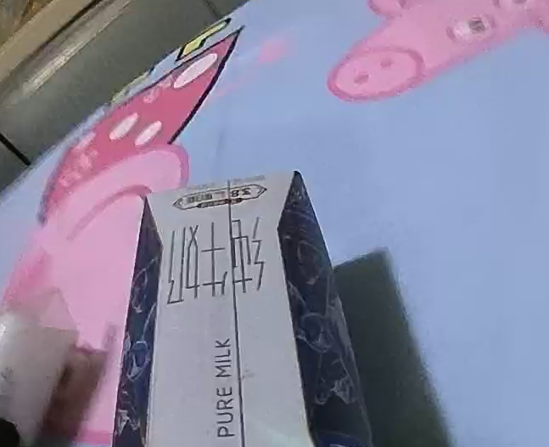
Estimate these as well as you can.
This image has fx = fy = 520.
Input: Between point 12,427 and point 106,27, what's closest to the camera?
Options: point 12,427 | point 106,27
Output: point 12,427
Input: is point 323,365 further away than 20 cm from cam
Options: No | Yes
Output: No
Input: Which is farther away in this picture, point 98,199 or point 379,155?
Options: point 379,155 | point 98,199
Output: point 98,199
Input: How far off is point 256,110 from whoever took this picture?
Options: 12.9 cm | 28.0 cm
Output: 28.0 cm
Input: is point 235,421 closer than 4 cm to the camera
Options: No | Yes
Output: No
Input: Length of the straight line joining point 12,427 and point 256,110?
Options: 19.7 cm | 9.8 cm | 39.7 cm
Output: 19.7 cm
